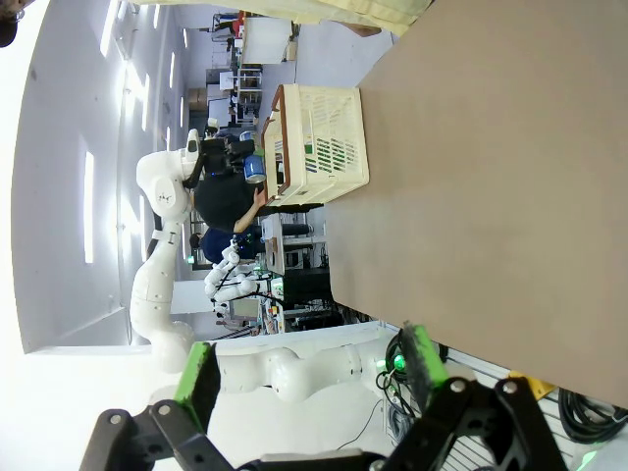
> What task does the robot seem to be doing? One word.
Packing
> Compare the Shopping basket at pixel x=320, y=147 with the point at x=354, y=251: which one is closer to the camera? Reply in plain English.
The Shopping basket at pixel x=320, y=147 is closer to the camera.
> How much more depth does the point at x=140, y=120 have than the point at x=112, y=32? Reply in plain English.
It's 1.157 m farther away.
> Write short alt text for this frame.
A white robot arm works at a cream basket on a brown table, seen from a gripper camera in a lab.
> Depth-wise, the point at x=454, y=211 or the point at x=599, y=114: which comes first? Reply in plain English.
The closer one is the point at x=599, y=114.
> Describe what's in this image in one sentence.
A sideways wrist-camera view of a brown tabletop with a cream plastic basket at its edge, a white robot arm holding a blue can-like item near the basket, and people and equipment in the workspace behind.
